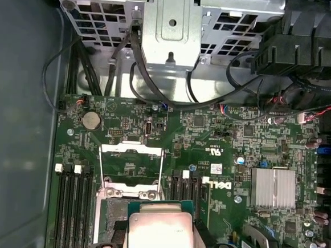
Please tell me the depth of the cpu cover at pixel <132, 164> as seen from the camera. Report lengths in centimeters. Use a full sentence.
The cpu cover at pixel <132, 164> lies at roughly 25.6 centimeters from the camera.
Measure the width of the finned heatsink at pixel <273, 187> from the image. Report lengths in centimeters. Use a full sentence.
The estimated width of the finned heatsink at pixel <273, 187> is 4.7 centimeters.
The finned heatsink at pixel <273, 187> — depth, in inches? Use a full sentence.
Along the camera's viewing axis, the finned heatsink at pixel <273, 187> is 9.7 inches out.
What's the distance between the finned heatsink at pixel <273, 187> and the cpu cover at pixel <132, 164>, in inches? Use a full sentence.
The distance from the finned heatsink at pixel <273, 187> to the cpu cover at pixel <132, 164> is 6.2 inches.
